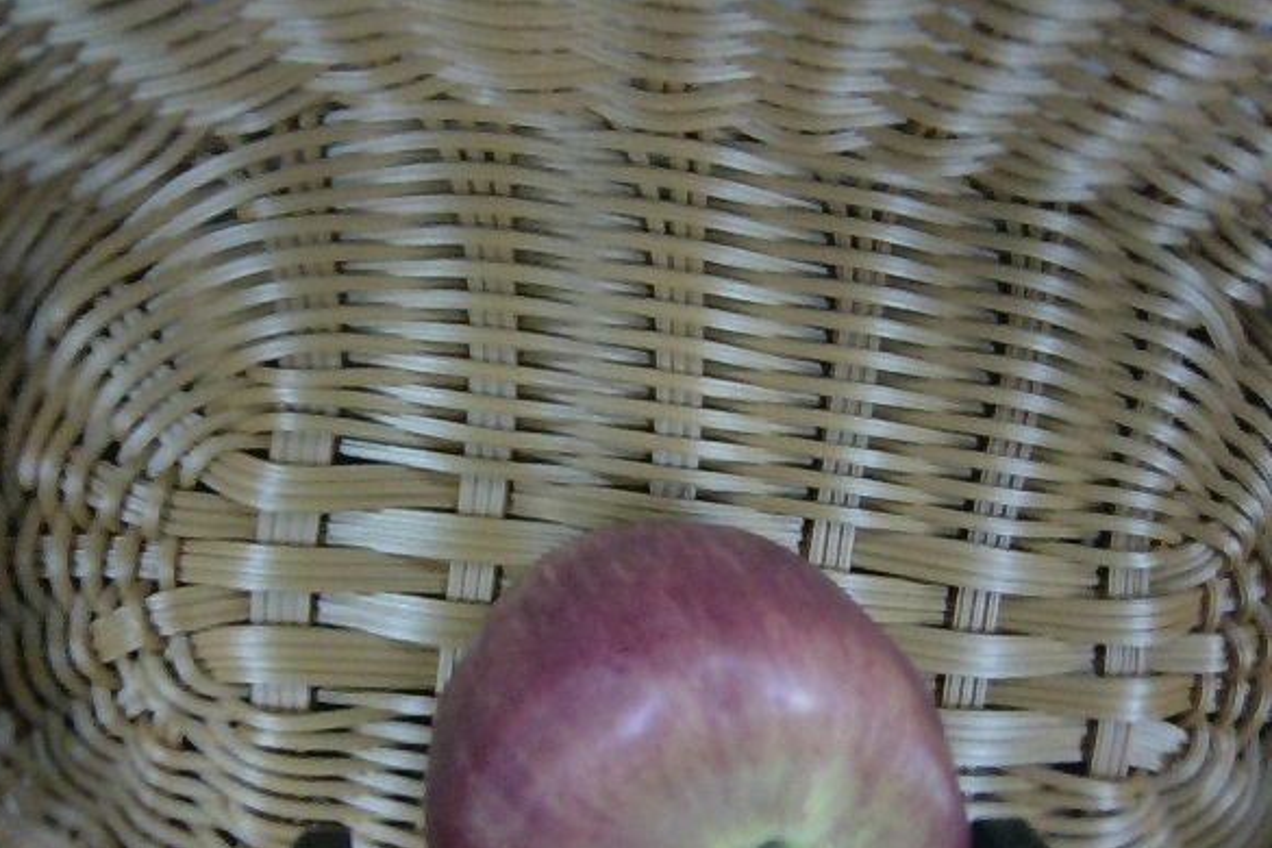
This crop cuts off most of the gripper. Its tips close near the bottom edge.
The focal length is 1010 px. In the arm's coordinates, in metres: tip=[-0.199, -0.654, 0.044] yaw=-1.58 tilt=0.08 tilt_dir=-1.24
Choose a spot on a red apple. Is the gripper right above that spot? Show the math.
Red apple: pixel (694, 799)
Where the gripper would land: (655, 846)
Gap right in the picture ≈ 0.000 m
Gap up in the picture ≈ 0.023 m
Picture right, in the arm's axes = (cos(yaw), sin(yaw)) = (cos(-1.58), sin(-1.58)) = (-0.009, -1.000)
Picture up, in the arm's axes = (-sin(yaw), cos(yaw)) = (1.000, -0.009)
Move = gap right * picture right + gap up * picture up = 0.000 * (-0.009, -1.000) + 0.023 * (1.000, -0.009) = (0.023, 0.000) m
Goal = tip + move = (-0.199, -0.654) + (0.023, 0.000) = (-0.176, -0.654) m
Distance to move = sqrt(0.023^2 + 0.000^2) = 0.023 m
Lined up (within 0.02 m)? 0.023 >= 0.02, so no
